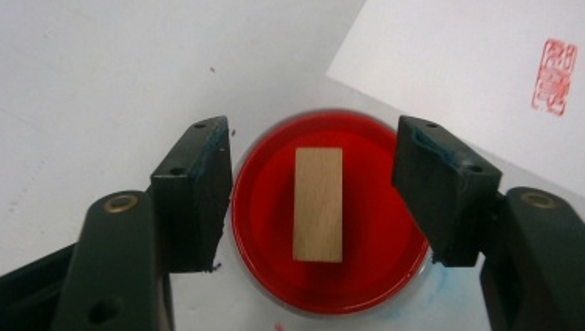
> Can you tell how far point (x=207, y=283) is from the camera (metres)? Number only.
0.141
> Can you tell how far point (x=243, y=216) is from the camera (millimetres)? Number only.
130
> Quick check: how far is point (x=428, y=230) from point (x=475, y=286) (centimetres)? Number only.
6.4
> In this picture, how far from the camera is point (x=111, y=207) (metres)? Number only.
0.072
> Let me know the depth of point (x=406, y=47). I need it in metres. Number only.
0.151
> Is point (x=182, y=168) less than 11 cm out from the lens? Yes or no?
yes
